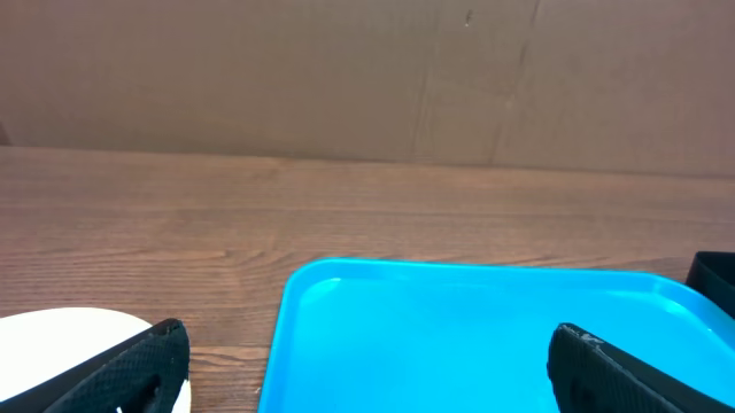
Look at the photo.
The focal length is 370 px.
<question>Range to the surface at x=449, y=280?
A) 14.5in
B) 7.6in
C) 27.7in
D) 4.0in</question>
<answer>A</answer>
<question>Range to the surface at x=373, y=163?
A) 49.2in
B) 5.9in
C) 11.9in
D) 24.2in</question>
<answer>D</answer>
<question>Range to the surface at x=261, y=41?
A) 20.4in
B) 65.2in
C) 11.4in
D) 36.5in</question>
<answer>A</answer>
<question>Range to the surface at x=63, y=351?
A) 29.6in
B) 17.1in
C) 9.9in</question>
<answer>C</answer>
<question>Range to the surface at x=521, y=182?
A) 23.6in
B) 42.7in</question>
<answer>A</answer>
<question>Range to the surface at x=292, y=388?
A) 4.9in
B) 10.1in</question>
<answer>B</answer>
